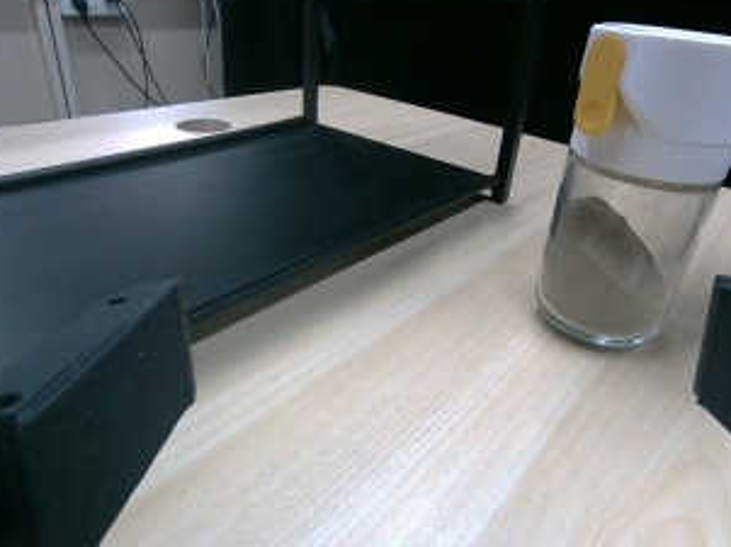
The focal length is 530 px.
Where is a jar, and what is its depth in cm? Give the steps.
Location: (639, 193)
Edges: (563, 165), (712, 202)
Size in the image = sqrt((712 - 563)^2 + (202 - 165)^2) = 154 px
Physical size ≈ 4.9 cm
Distance from the camera = focal length * physical size / size in the image = 530 * 4.9 / 154 = 16.9 cm
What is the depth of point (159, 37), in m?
1.571
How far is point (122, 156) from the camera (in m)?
0.314
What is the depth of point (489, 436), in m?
0.159
